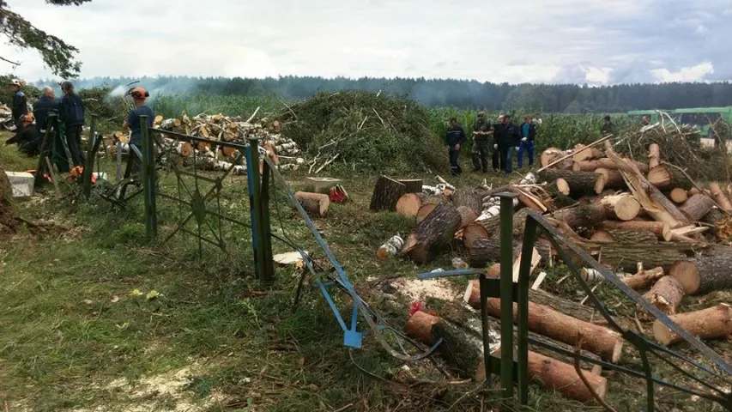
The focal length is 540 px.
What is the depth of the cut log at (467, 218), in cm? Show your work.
Edge pixels: (461, 205), (461, 227)
True size ≈ 30.9 cm
Size in pixels = 227 − 205 = 22 px
Distance from the camera = focal length × true size / size in pixels = 540 × 30.9 / 22 = 758.5 cm
